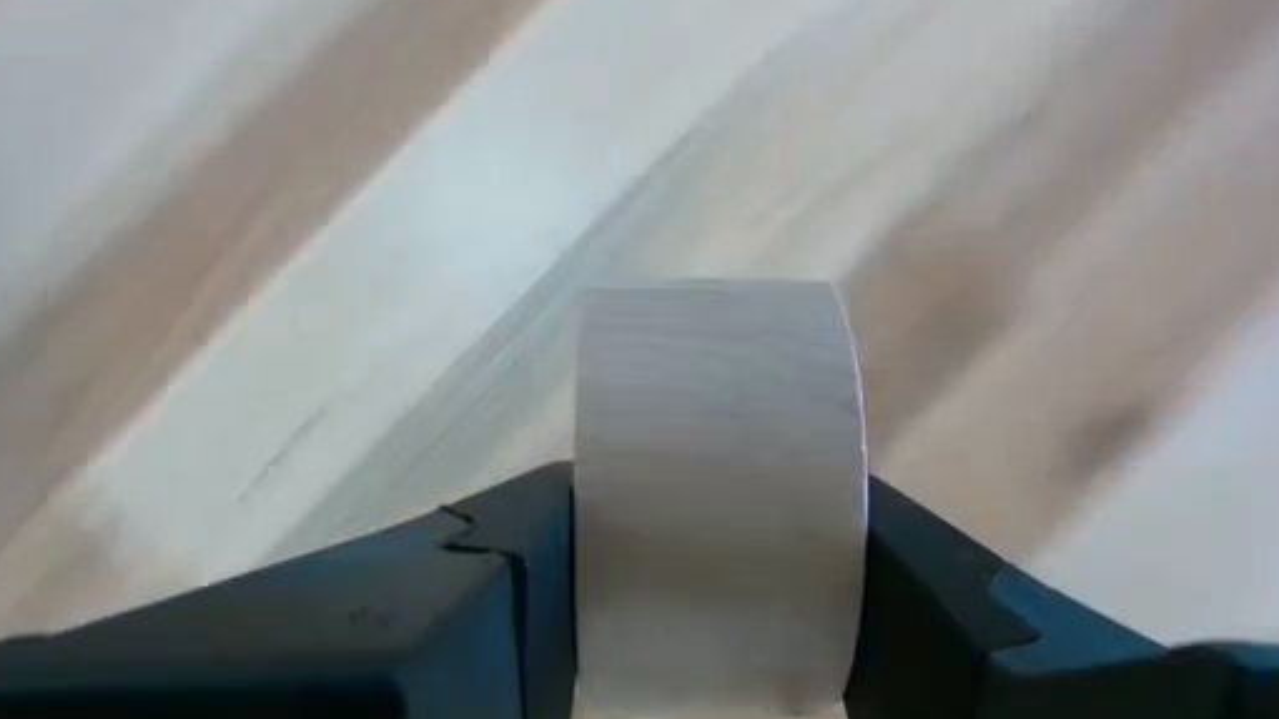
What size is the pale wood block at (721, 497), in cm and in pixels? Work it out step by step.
Actual size ≈ 4.9 cm
Edges: (721, 281), (721, 710)
Apparent size = 710 - 281 = 429 px
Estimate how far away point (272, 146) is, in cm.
18.1
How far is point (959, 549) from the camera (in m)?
0.079
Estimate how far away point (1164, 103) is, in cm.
18.7
